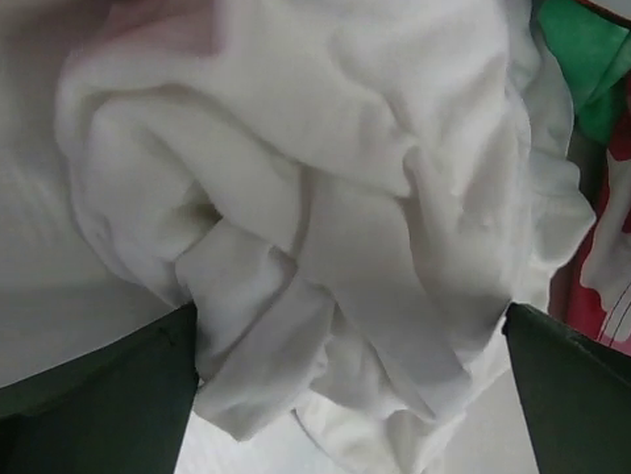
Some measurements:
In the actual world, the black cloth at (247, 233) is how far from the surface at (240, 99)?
not in frame
What's the camera's distance to the surface at (464, 306)?
around 129 mm
Can you see the white cloth? True or false?
true
